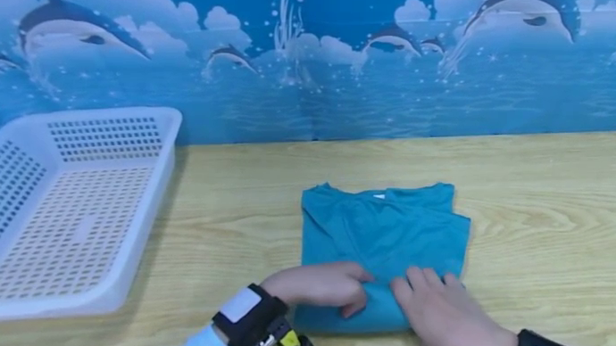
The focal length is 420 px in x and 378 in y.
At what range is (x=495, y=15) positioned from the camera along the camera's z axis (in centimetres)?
50.7

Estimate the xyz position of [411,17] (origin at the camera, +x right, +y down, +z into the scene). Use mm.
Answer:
(131, -218, 507)

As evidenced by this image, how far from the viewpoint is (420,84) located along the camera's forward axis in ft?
1.997

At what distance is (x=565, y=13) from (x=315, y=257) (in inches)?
18.85

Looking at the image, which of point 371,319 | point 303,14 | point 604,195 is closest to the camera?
point 371,319

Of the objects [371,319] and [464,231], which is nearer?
[371,319]

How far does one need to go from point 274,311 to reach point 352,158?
343mm

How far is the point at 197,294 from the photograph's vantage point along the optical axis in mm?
552

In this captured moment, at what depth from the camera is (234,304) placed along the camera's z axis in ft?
1.381

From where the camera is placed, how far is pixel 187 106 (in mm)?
682

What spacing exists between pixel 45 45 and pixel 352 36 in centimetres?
40.7

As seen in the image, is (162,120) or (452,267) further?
(162,120)

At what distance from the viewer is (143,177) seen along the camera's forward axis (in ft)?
2.326

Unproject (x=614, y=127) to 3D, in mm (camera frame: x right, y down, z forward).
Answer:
(539, -87, 690)

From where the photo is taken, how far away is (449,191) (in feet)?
2.009

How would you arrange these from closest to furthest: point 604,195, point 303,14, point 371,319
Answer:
point 371,319
point 303,14
point 604,195

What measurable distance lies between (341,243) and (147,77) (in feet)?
1.264

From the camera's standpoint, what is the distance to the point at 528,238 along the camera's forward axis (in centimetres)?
56.0

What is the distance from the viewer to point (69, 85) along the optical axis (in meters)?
0.650

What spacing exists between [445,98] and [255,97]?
0.297 meters

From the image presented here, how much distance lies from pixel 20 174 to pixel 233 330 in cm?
47.9

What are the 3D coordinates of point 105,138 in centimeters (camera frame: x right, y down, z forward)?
(-32.2, -6.3, 71.7)

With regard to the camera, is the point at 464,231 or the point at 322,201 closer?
the point at 464,231
